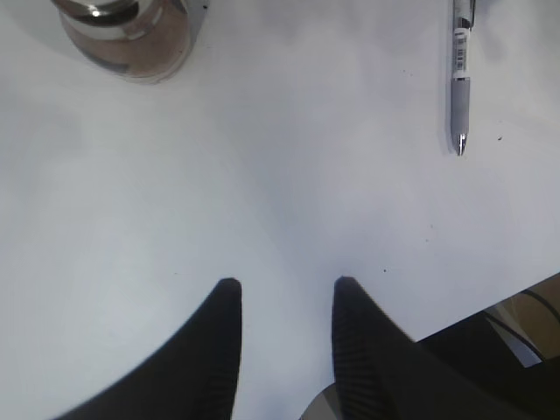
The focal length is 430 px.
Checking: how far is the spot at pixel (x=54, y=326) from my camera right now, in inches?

11.5 in.

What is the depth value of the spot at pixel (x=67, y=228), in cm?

28.3 cm.

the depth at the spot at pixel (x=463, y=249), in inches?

13.6 in.

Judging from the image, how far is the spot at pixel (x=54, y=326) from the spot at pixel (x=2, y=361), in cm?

4.1 cm.

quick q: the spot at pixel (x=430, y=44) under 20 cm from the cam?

Nope.

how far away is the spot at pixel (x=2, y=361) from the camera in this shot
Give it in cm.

29.1 cm.

